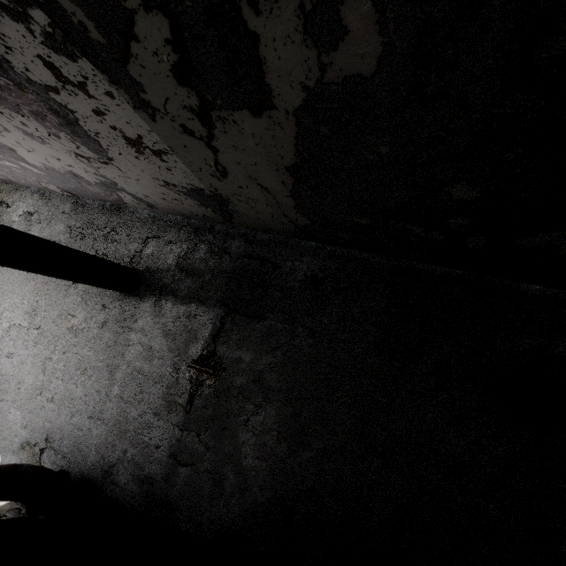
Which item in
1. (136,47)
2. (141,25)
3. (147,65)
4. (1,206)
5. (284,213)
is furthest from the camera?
(1,206)

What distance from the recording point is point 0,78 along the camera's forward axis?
3094 mm

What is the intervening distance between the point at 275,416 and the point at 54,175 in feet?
22.4

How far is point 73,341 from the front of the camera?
21.4 ft

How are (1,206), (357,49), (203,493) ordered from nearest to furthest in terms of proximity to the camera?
1. (357,49)
2. (203,493)
3. (1,206)

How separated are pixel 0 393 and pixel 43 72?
294 inches

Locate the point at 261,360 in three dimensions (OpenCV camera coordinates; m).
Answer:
(-0.42, 1.50, 5.48)

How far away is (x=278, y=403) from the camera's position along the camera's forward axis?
5258 mm

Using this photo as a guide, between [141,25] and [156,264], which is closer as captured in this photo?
[141,25]

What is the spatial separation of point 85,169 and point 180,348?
3.82 m

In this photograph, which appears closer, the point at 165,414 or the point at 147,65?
the point at 147,65

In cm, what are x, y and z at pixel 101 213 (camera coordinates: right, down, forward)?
(-456, -174, 710)

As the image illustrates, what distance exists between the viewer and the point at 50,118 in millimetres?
3660

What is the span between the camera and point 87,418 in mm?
6055

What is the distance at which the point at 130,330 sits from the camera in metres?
6.25

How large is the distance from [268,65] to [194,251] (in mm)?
4745

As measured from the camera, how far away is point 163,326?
609 cm

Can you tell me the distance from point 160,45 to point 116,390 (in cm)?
624

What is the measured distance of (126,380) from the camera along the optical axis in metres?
6.03

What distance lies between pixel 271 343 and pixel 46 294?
19.3ft

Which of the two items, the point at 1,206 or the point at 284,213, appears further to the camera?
the point at 1,206

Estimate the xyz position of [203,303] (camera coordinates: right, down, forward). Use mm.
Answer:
(-1676, 440, 5992)

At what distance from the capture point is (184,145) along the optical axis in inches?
135
